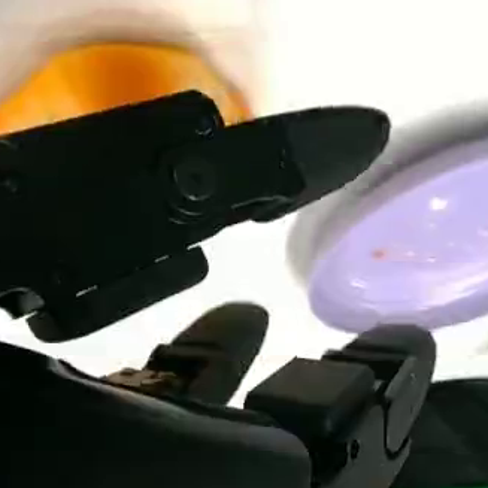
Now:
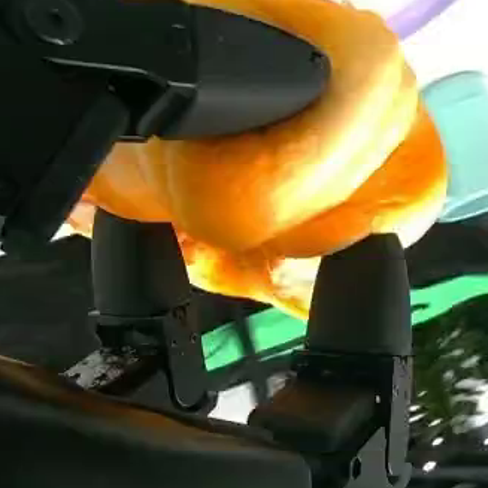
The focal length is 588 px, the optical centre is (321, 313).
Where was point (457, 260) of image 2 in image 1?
out of view
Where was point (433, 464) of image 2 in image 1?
out of view
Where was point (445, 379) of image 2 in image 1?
out of view
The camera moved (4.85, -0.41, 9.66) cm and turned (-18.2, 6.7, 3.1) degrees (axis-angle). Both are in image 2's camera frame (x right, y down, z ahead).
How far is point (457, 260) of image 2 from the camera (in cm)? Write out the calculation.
In image 1: out of view, so can't triangulate
Estimated depth ≈ 95.2 cm
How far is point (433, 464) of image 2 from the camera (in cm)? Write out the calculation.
In image 1: out of view, so can't triangulate
Estimated depth ≈ 554.6 cm
